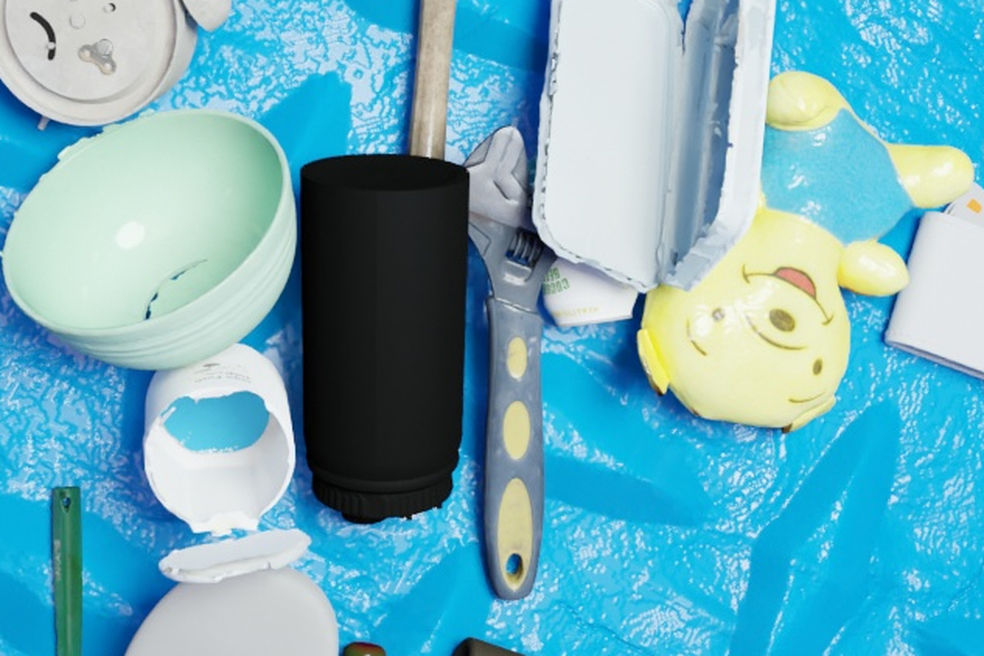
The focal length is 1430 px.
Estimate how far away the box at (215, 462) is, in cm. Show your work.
Edge pixels: (205, 361), (239, 576)
Actual size across the line of sight ≈ 11.0 cm
Size in the image = sqrt((239 - 205)^2 + (576 - 361)^2) = 218 px
Depth = focal length * actual size / size in the image = 1430 * 11.0 / 218 = 72.2 cm
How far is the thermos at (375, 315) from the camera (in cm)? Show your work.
Edge pixels: (385, 154), (385, 518)
Actual size across the line of sight ≈ 19.3 cm
Size in the image = 518 - 154 = 364 px
Depth = focal length * actual size / size in the image = 1430 * 19.3 / 364 = 75.8 cm
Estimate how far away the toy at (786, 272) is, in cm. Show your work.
Edge pixels: (868, 126), (701, 417)
Actual size across the line of sight ≈ 19.8 cm
Size in the image = sqrt((868 - 701)^2 + (417 - 126)^2) = 336 px
Depth = focal length * actual size / size in the image = 1430 * 19.8 / 336 = 84.3 cm
